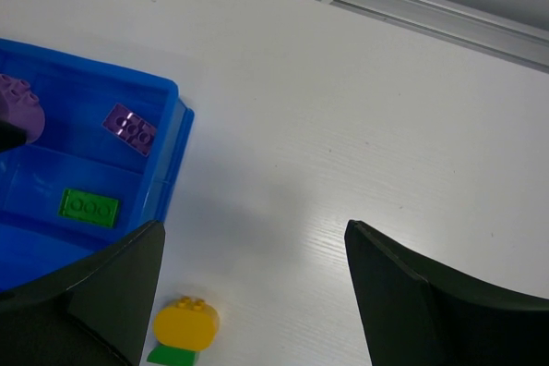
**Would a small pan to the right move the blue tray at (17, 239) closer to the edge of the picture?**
yes

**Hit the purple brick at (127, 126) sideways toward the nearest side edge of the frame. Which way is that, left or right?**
left

